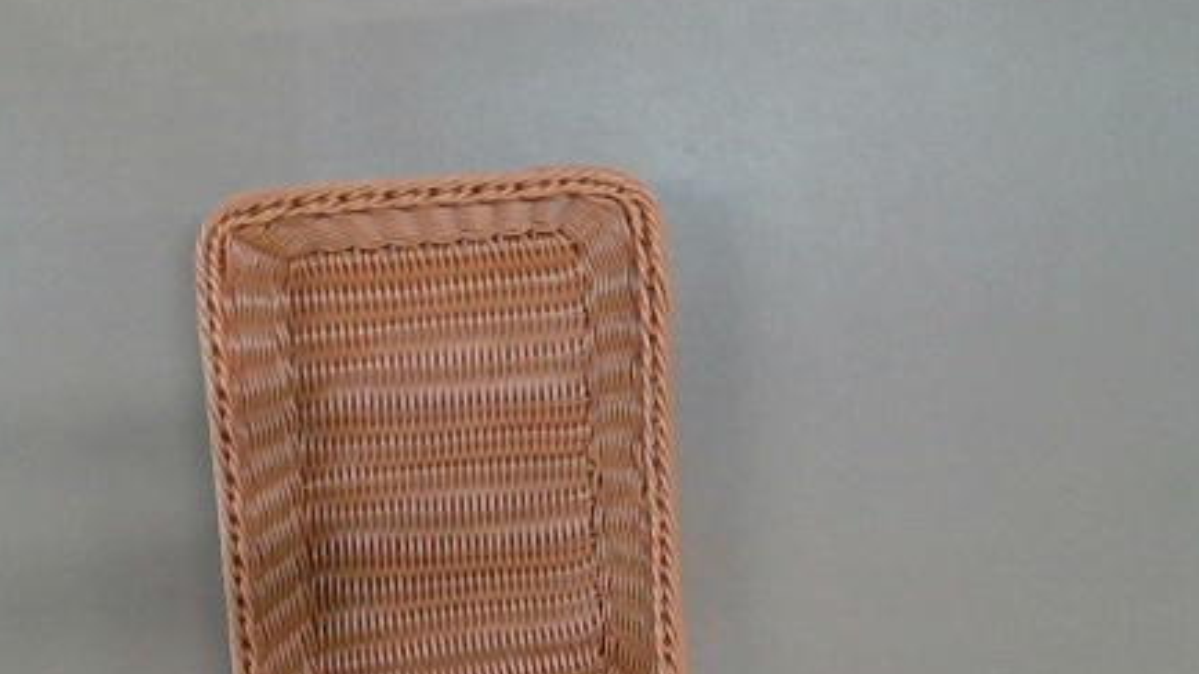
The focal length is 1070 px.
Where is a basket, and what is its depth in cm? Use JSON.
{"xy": [440, 390], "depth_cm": 62.1}
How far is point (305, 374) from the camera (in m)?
0.619
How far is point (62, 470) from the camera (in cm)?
63.0
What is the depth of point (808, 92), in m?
0.604
